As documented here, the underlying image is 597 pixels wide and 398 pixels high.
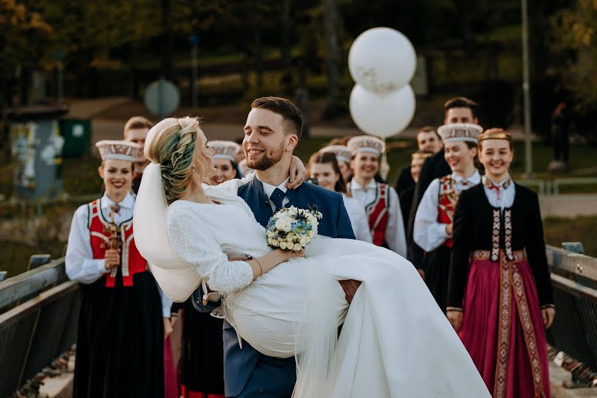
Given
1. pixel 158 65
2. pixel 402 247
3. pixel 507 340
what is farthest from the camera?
pixel 158 65

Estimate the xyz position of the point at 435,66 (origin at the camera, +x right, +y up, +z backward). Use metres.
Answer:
(5.79, 5.59, -45.69)

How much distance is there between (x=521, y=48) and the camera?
4750 cm

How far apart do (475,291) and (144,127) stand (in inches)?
137

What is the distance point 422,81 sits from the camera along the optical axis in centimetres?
4128

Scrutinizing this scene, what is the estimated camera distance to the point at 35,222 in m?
17.7

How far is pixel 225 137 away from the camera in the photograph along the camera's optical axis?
1441 inches

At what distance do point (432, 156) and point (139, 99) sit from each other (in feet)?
132

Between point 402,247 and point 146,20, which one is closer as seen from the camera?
point 402,247

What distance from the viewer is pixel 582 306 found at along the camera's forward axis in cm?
817

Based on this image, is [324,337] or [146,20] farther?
[146,20]

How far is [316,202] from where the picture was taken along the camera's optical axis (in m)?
5.53

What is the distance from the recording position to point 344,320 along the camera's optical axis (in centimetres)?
516

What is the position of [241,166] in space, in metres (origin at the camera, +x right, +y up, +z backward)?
(-0.60, 0.33, -11.25)

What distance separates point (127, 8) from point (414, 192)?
27268mm

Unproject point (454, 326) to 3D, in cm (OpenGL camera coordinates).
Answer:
(112, -91, -775)

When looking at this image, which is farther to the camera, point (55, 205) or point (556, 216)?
point (556, 216)

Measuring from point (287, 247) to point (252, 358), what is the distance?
0.57 m

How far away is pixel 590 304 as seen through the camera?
793 cm

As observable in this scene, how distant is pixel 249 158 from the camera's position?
17.7ft

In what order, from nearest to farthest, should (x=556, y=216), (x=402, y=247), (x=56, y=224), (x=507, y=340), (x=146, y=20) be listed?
(x=507, y=340), (x=402, y=247), (x=56, y=224), (x=556, y=216), (x=146, y=20)

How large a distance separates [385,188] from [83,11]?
27031 mm

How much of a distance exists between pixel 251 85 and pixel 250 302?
39166 millimetres
